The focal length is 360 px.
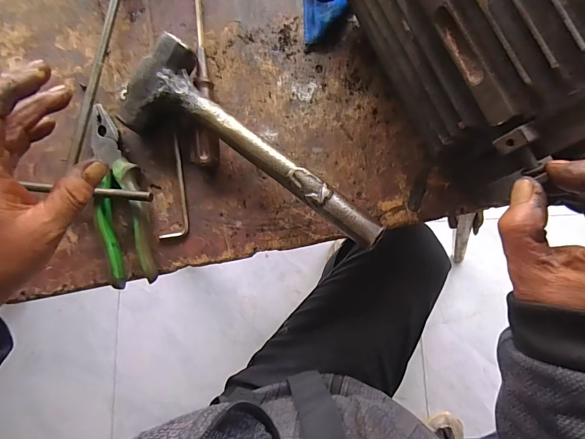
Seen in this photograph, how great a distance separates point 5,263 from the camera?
26.3 cm

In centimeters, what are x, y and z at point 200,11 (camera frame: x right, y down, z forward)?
(-10.3, -23.7, 42.4)

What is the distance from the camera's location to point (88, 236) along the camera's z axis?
41.0 centimetres

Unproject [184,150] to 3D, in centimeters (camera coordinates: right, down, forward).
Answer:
(-11.9, -7.6, 41.3)

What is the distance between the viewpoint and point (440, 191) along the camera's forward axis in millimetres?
372

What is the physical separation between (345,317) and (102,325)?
3.020 ft

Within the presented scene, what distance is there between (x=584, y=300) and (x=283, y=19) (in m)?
0.400

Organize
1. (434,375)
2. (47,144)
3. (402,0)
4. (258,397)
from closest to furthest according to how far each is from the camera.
1. (402,0)
2. (258,397)
3. (47,144)
4. (434,375)

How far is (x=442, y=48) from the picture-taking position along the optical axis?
242mm

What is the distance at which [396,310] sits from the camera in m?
0.432

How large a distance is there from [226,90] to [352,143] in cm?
15.6

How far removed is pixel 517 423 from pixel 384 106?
0.308 metres

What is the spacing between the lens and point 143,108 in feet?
1.248

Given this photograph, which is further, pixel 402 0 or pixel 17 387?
pixel 17 387

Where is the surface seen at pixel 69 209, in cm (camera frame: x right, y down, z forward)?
(-16.2, -0.7, 27.9)

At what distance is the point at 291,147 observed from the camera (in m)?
0.399

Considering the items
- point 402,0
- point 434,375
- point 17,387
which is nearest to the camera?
point 402,0

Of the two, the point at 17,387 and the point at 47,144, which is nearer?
the point at 47,144

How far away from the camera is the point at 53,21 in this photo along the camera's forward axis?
445 millimetres

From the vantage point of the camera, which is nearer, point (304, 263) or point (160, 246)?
point (160, 246)

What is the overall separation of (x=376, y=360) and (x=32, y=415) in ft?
3.467

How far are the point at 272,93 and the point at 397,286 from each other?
26.9 centimetres

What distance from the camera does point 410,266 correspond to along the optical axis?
444 millimetres
